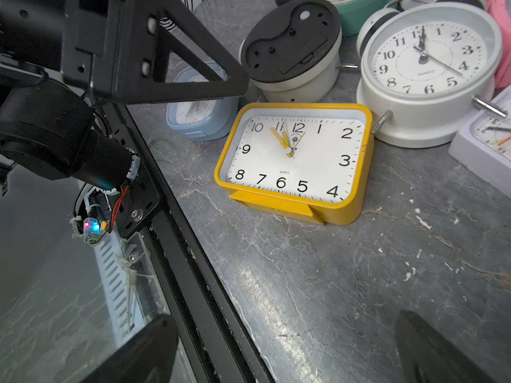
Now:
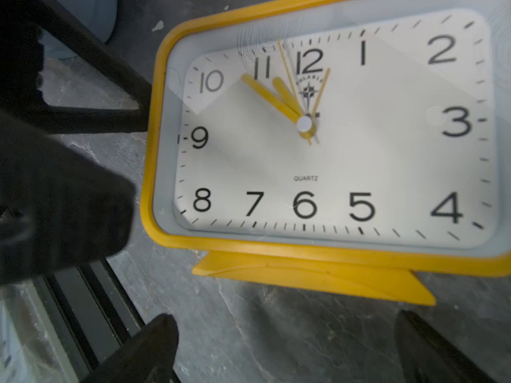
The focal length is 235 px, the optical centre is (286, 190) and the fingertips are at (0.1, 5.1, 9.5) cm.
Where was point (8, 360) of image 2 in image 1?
[132, 326]
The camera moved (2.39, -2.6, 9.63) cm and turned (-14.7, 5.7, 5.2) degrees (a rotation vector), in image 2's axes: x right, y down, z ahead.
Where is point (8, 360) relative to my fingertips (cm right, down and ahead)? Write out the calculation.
Same point in image 1: (132, 326)
Lens distortion: small
Corrected for the turn = (132, 326) rotated by (14.7, -5.7, -5.2) degrees = (127, 274)
Shift in x = 127 − 8 = 119 px
Pixels from centre = 127 − 286 = -159 px
Depth = (focal length × move right − pixels from centre × move ahead) ÷ shift = (235 × 2.39 − (-159) × 9.63) ÷ 119 = (561.65 − (-1531.17)) ÷ 119 = 2092.82 ÷ 119 = 17.6 cm
Right of the camera ≈ -20.9 cm
Down from the camera ≈ 12.0 cm
Offset = (right, down, depth) − fingertips = (-20.9, 12.0, 17.6) − (0.1, 5.1, 9.5) = (-21.0, 6.9, 8.1) cm
Between the fingers? no
